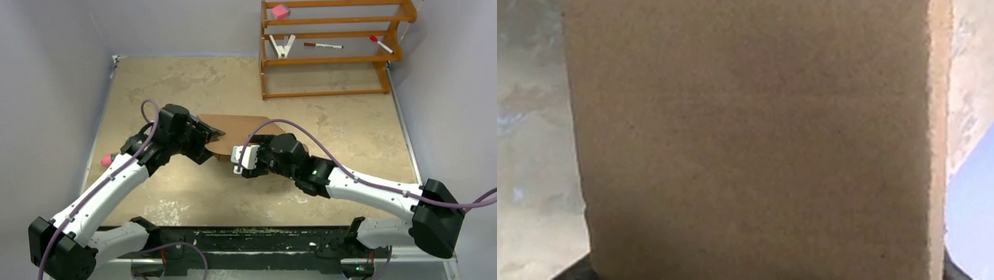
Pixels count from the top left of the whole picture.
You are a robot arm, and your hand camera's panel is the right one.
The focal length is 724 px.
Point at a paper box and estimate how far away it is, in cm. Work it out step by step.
Pixel: (753, 66)
Endpoints: (577, 140), (946, 140)
Apparent size = 946 − 577 = 369 px
Physical size ≈ 6.0 cm
Distance from the camera = focal length × physical size / apparent size = 724 × 6.0 / 369 = 11.8 cm
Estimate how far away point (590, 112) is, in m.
0.118
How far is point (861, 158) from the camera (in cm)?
11.2
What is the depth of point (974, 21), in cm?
61.2
